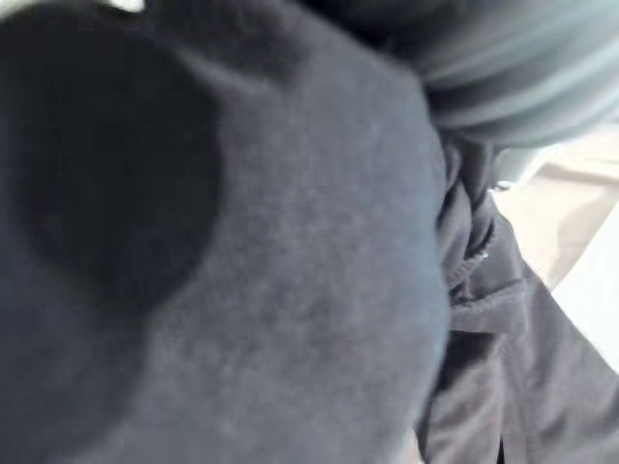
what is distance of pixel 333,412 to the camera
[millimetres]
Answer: roughly 61 mm
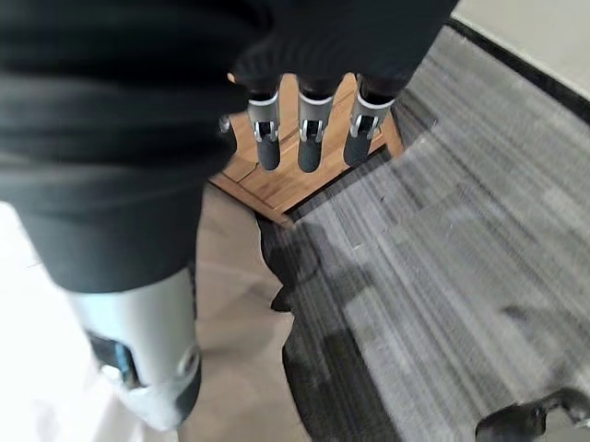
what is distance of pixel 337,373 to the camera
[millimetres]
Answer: roughly 684 mm
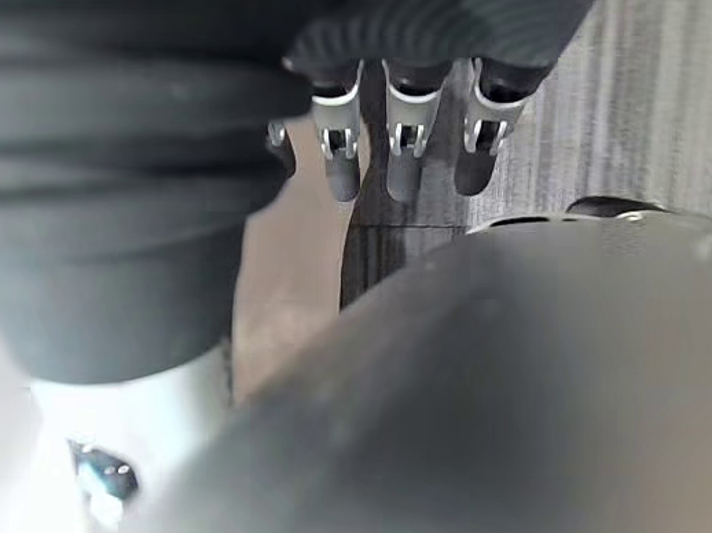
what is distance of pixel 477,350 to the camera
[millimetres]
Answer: roughly 82 mm
